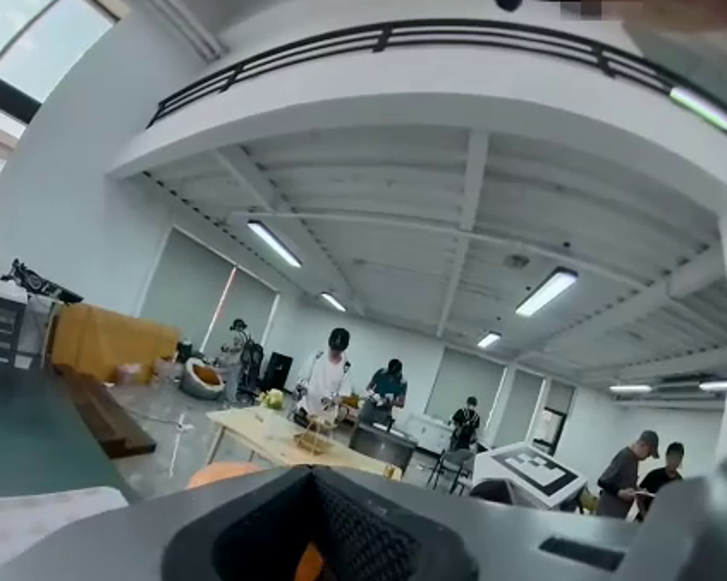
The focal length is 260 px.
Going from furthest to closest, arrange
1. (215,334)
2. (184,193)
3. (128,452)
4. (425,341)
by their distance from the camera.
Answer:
(425,341) > (215,334) > (184,193) > (128,452)

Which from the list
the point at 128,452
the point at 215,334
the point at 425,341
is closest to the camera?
the point at 128,452

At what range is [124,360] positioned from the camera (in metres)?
2.455

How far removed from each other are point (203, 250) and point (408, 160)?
3.605 m

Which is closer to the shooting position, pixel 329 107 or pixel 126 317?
pixel 329 107

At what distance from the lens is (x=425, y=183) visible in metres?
2.003

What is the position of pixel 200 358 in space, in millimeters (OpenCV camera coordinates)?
(-3025, 1197, 4091)

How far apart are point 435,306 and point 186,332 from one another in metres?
4.310

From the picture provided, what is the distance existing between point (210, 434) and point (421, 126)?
3.478 metres

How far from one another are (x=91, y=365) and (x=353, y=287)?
14.181 feet

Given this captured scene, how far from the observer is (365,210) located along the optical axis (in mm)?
2586

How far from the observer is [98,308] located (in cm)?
215.9

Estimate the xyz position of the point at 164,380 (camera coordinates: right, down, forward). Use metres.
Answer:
(-3.009, 1.291, 3.032)

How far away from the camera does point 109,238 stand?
7.502 feet

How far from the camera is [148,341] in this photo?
2.843 metres

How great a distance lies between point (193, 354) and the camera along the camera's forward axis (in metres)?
3.939

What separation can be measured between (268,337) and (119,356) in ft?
10.336

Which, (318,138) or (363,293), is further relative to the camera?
(363,293)

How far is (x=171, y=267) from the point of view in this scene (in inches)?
130.24

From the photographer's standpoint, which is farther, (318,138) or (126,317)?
(126,317)

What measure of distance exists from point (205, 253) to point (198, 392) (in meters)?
2.363

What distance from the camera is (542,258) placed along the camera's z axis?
2.268 metres

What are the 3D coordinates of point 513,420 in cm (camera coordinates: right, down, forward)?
(328.1, 255.8, 488.0)
